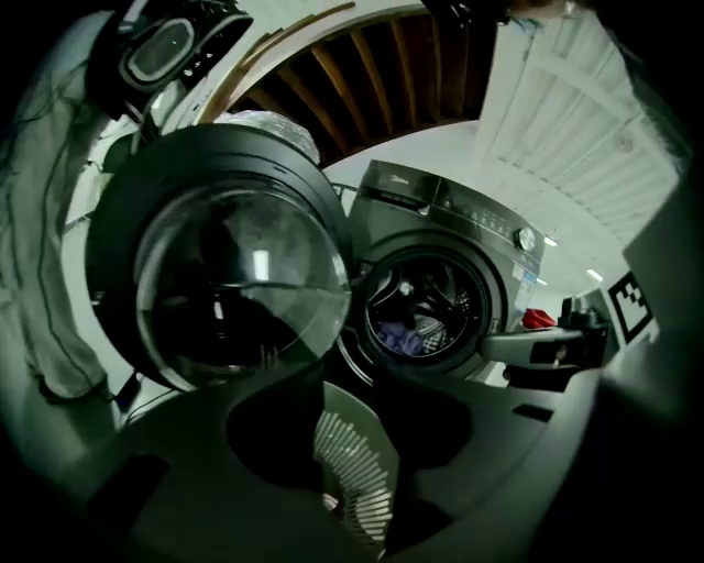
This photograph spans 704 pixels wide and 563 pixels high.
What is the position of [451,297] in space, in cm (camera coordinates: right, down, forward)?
(51.9, 8.3, 78.3)

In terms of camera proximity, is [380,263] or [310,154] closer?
[380,263]

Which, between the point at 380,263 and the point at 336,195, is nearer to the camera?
the point at 336,195

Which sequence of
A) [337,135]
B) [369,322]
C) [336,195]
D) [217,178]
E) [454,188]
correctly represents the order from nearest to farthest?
[217,178]
[336,195]
[454,188]
[369,322]
[337,135]

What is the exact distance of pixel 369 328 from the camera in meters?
0.473

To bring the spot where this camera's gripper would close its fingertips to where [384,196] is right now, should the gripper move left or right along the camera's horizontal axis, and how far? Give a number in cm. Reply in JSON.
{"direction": "right", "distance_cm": 8.0}

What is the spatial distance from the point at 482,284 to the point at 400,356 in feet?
1.118

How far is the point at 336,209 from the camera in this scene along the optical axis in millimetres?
292

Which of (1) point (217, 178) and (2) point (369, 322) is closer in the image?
(1) point (217, 178)

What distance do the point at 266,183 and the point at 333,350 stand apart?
454mm

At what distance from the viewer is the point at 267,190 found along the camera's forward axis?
0.171 metres

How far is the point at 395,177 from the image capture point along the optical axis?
0.395 meters

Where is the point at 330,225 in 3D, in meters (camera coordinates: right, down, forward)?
(-0.038, -0.102, 0.294)

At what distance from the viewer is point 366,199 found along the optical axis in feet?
1.380

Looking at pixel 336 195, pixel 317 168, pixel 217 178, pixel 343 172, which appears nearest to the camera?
pixel 217 178

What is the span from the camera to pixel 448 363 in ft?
1.372

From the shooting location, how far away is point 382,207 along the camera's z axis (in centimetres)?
40.9

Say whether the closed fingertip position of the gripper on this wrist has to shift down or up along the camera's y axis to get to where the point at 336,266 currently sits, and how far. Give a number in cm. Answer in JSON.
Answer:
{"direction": "up", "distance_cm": 7.5}

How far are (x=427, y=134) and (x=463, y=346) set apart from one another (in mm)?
2088

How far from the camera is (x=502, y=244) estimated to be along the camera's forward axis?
0.339 metres

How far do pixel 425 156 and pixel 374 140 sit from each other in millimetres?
599

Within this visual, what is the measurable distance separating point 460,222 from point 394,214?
169 mm

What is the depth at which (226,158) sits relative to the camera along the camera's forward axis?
0.466 ft

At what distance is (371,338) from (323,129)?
1.823 metres

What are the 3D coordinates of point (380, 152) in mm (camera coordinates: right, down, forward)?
(318, -1434, 1555)

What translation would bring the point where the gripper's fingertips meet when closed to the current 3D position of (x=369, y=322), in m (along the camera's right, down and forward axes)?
(0.046, 0.072, 0.381)

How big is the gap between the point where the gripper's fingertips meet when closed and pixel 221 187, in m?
0.216
